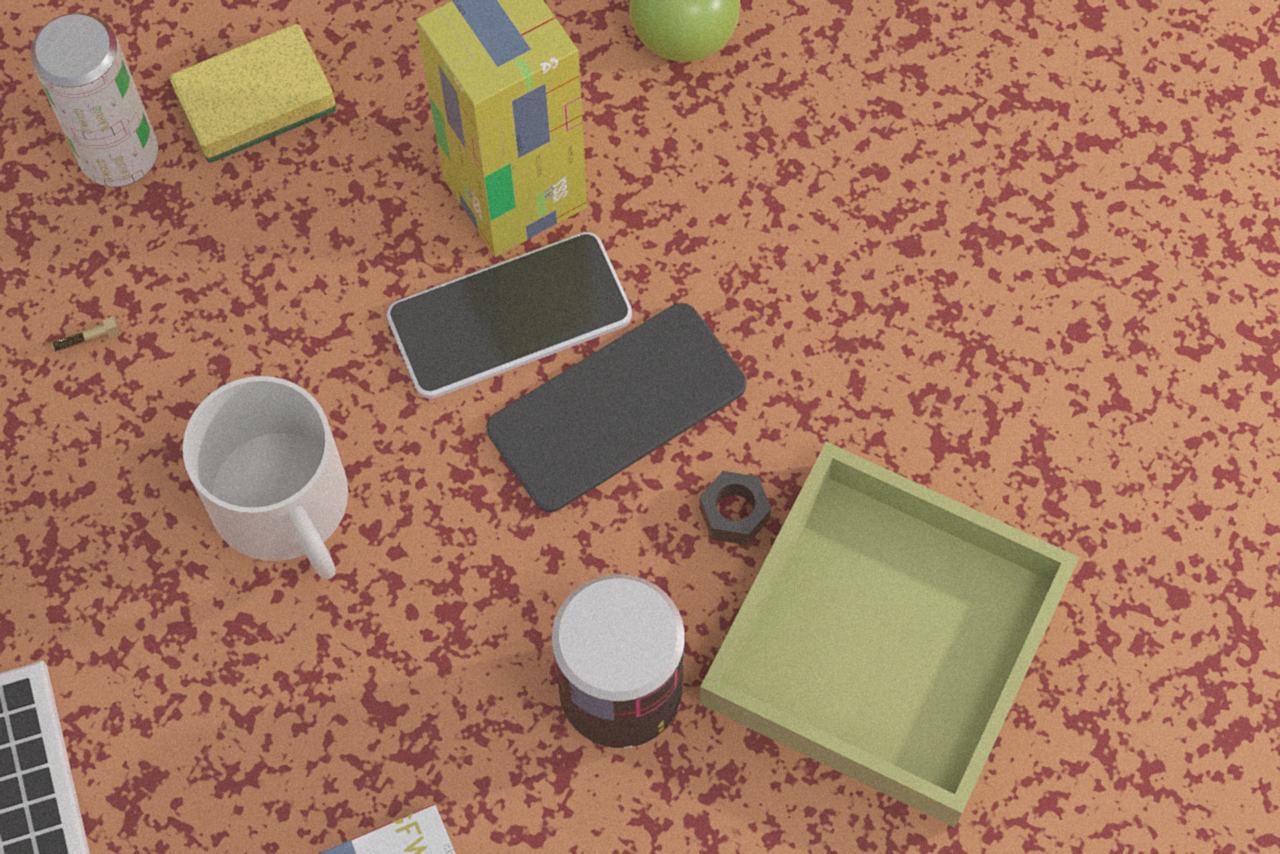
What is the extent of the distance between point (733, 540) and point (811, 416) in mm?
99

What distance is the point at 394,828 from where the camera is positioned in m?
1.329

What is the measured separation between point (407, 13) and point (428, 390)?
286 millimetres

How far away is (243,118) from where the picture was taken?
4.973ft

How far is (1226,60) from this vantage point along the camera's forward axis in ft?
5.112

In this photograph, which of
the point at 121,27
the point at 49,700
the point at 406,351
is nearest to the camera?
the point at 49,700

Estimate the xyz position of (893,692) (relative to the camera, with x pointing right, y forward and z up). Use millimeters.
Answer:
(152, 1386, -159)

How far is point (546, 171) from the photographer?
1444 mm

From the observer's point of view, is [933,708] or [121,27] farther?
[121,27]

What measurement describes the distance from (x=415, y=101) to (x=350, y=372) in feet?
0.662

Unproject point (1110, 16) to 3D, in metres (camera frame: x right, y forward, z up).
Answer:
(0.320, 1.572, 0.279)

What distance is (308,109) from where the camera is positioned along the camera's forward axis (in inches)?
60.18

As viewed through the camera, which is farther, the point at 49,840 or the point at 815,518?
the point at 815,518

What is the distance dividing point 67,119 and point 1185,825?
0.806m

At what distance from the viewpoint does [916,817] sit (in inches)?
53.52

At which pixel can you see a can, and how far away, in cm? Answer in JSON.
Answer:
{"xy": [619, 660], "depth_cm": 128.3}

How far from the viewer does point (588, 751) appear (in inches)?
54.17

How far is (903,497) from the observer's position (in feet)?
4.624
